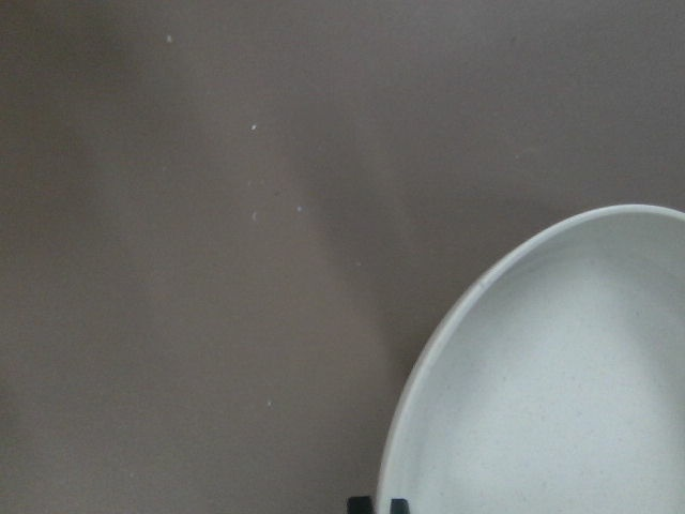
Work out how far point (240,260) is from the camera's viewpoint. Close to 19.2 cm.
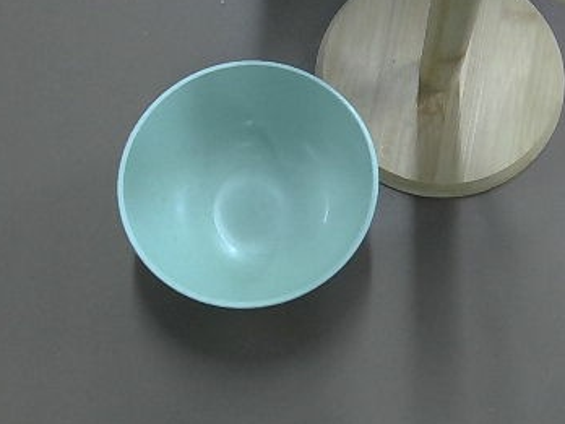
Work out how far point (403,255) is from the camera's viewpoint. Close to 43.2 cm.
